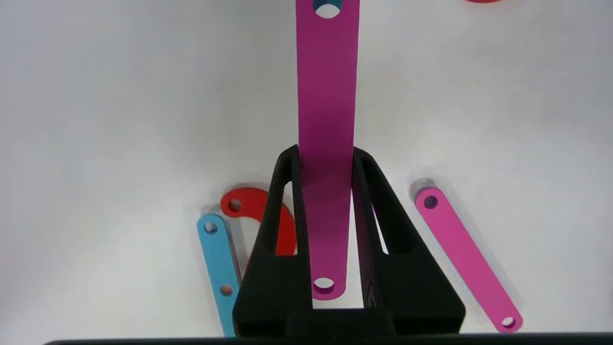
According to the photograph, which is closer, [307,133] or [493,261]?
[307,133]

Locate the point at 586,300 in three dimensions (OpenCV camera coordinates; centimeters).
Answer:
(21.1, 9.7, 22.9)

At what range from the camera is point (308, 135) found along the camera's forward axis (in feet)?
0.38

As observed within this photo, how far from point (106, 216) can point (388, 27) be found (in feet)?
0.79

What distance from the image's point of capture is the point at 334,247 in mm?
132

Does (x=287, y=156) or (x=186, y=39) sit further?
(x=186, y=39)

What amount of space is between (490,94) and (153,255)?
0.872 ft

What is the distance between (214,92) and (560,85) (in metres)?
0.23

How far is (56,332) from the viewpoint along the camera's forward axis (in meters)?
0.26

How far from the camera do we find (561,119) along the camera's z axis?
200mm

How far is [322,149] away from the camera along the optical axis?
4.65 inches

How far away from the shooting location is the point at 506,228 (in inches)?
8.62

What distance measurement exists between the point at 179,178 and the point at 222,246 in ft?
0.19

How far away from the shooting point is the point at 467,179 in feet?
0.70

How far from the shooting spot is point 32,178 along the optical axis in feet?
0.75

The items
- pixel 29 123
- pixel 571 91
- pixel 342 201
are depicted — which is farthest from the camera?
pixel 29 123

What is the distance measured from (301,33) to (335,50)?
1.3 centimetres

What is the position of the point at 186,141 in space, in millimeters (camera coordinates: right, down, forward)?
(-82, -20, 216)

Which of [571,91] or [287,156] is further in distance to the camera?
[571,91]

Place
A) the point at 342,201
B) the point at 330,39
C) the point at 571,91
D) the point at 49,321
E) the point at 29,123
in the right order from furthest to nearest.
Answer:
the point at 49,321
the point at 29,123
the point at 571,91
the point at 342,201
the point at 330,39

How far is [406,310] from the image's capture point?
2.61 inches

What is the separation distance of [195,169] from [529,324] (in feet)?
0.91

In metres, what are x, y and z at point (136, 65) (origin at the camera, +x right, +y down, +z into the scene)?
(-0.112, -0.070, 0.206)
